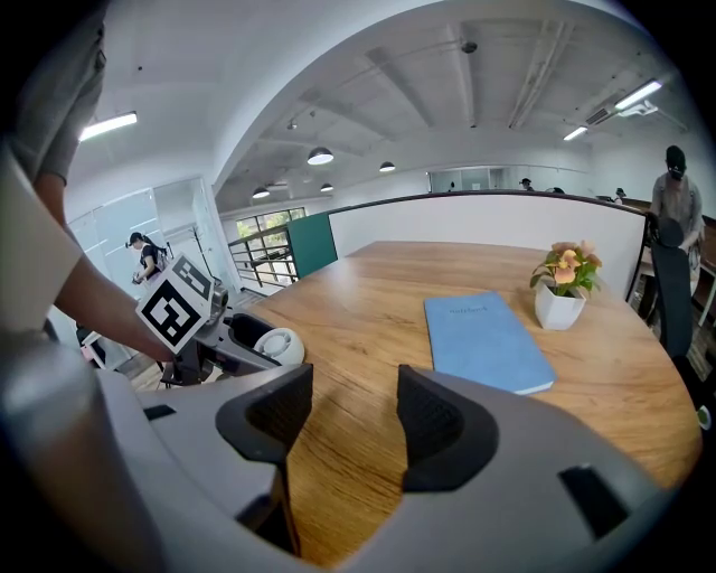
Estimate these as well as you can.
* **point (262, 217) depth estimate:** 4.579 m
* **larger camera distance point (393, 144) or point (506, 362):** point (393, 144)
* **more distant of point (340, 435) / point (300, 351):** point (300, 351)
